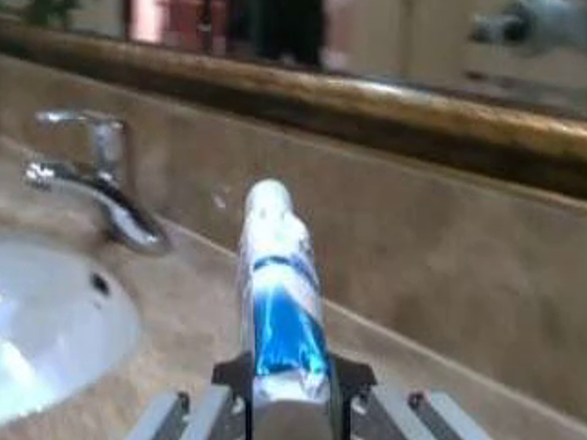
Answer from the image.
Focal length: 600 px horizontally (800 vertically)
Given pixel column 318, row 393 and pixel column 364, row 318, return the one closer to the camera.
pixel column 318, row 393
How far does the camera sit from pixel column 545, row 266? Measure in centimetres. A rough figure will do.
48
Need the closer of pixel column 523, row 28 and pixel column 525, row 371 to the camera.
pixel column 525, row 371
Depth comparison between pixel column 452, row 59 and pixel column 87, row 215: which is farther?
pixel column 452, row 59
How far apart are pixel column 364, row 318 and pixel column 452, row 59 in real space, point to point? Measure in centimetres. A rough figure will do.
241
